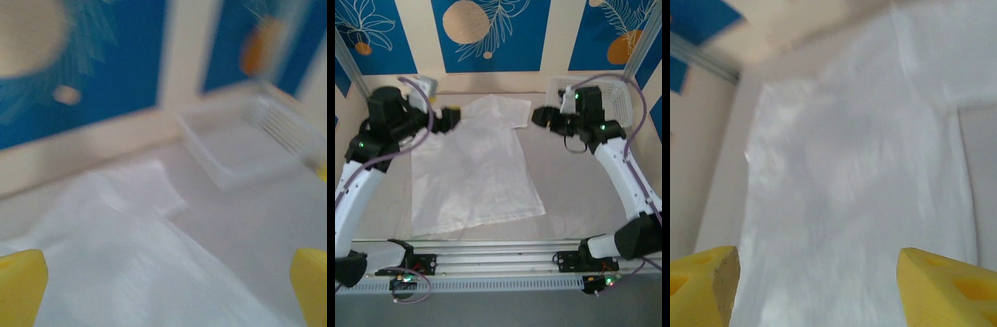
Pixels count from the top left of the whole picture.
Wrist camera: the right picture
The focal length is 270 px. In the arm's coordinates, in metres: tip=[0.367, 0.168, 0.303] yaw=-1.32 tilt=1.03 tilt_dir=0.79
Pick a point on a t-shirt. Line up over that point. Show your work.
T-shirt: at (856, 170)
Where the gripper would land: (981, 263)
Offset right in the picture ~ -0.157 m
Offset up in the picture ~ 0.144 m
Picture right, in the arm's axes = (cos(yaw), sin(yaw)) = (cos(-1.32), sin(-1.32)) = (0.248, -0.969)
Picture up, in the arm's axes = (-sin(yaw), cos(yaw)) = (0.969, 0.248)
Move = offset right * picture right + offset up * picture up = -0.157 * (0.248, -0.969) + 0.144 * (0.969, 0.248) = (0.101, 0.188) m
New position = tip + move = (0.367, 0.168) + (0.101, 0.188) = (0.468, 0.356) m
Distance to move = sqrt(0.101**2 + 0.188**2) = 0.213 m
Lined up before moving (within 0.02 m)? 0.213 >= 0.02, so no
